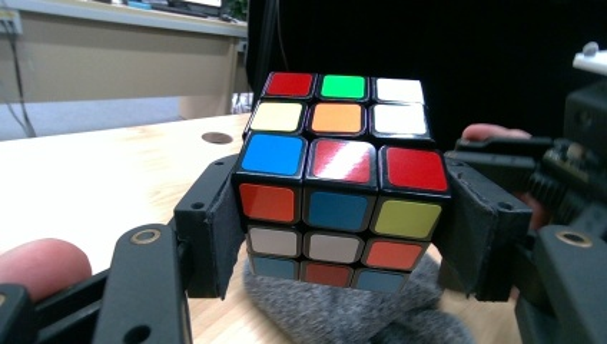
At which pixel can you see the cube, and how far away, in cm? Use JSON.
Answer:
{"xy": [337, 187], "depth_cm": 8.4}

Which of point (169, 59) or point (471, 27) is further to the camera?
point (169, 59)

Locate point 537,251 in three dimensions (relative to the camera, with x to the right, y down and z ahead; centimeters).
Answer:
(4.7, 1.6, 6.2)

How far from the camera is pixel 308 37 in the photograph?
1460 millimetres

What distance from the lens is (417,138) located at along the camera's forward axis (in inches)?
3.67

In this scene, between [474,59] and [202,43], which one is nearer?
[474,59]

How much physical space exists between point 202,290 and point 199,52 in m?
1.84

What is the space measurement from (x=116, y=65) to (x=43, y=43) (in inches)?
10.73

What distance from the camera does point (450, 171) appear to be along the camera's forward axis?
0.09 m

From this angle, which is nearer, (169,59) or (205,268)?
(205,268)

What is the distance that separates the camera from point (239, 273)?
0.846 feet

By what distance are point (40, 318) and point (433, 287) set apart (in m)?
0.26

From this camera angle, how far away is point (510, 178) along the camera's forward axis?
0.598 feet

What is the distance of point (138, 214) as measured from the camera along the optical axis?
298 millimetres

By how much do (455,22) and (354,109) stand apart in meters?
1.16

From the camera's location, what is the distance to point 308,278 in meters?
0.12

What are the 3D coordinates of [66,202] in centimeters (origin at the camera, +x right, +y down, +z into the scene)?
(-22.4, 2.9, 29.1)

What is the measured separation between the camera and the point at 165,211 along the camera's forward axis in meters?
0.31
